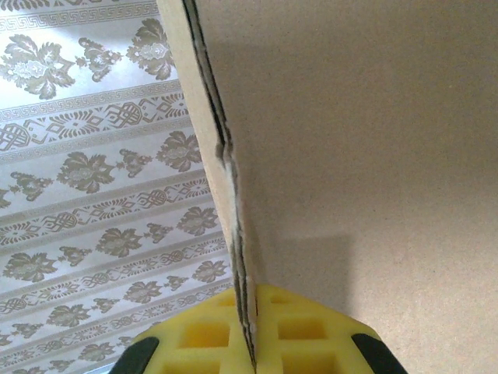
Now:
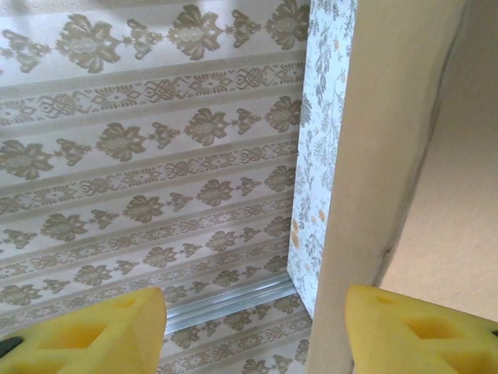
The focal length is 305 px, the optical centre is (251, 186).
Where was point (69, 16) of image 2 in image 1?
[9, 37]
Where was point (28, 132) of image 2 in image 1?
out of view
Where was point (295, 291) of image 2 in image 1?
hidden
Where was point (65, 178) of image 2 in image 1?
[26, 215]
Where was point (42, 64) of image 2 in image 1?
out of view
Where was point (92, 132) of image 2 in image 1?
[51, 163]
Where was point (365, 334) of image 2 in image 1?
on the gripper
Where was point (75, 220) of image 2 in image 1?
[42, 258]
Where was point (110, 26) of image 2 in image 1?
[59, 47]
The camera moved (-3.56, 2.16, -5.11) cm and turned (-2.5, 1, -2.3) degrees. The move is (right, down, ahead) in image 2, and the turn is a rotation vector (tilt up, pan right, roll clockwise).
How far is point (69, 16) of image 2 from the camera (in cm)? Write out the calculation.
Match in image 1: (9, 37)
Lens distortion: small
With the camera's turn undone = (9, 37) rotated by (2.5, -1, 2.3) degrees = (1, 8)
Disparity in x = 1 - 69 = -68 px
Pixels from centre = 1 - 251 = -250 px
Depth = (focal length * move right - pixels from centre * move ahead) / disparity = (305 * (-3.56) - (-250) * (-5.11)) / (-68) = (-1085.8 - 1277.5) / (-68) = -2363.3 / (-68) = 34.8 cm
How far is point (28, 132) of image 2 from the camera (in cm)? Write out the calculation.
Match in image 1: out of view, so can't triangulate
Depth by eye ≈ 41.2 cm
